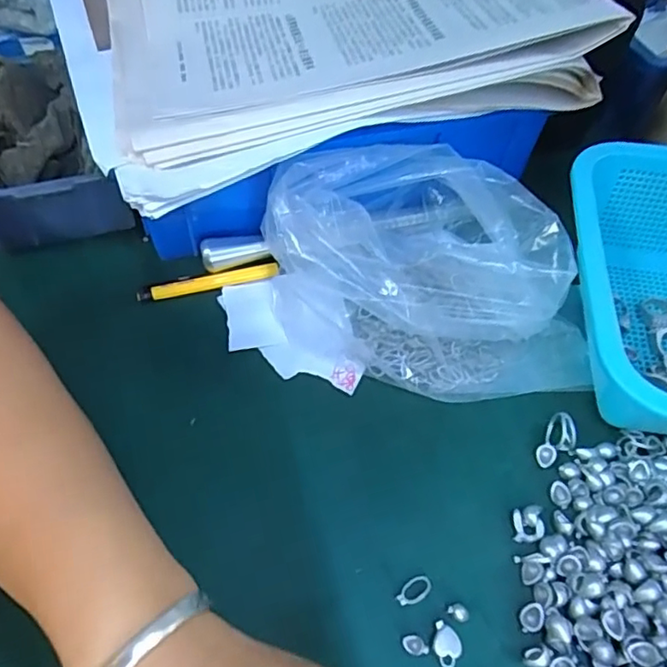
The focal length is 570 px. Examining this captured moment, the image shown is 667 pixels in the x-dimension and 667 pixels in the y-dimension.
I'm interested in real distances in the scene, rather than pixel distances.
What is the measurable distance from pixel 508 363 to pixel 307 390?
0.12m

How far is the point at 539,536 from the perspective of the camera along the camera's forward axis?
291 mm

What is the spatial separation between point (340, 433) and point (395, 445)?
0.104ft

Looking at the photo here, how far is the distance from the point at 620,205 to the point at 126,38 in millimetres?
332

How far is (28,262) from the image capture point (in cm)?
38.2

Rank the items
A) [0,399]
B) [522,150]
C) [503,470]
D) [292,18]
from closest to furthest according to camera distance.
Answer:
[0,399]
[503,470]
[292,18]
[522,150]

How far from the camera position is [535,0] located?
0.33 metres

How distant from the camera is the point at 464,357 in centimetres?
34.6

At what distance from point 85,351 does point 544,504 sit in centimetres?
27.1

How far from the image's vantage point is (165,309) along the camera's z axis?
0.37 metres

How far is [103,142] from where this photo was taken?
0.999 feet

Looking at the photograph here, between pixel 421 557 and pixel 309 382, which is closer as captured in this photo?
pixel 421 557

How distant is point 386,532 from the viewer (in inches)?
11.68

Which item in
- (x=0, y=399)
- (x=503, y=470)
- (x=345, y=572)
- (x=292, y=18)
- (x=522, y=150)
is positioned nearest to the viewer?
(x=0, y=399)

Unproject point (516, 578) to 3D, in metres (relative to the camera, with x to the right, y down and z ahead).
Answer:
(0.090, 0.121, 0.283)

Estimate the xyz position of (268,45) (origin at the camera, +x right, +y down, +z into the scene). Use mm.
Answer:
(-38, -171, 342)

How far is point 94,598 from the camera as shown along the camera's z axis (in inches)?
7.74

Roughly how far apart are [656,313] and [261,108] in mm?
276

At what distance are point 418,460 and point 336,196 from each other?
0.533 ft

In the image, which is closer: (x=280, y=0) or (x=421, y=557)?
(x=421, y=557)

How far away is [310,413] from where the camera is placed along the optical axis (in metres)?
0.33

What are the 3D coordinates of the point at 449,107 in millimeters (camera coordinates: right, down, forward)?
(65, -126, 320)

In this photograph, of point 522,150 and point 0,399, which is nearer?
point 0,399
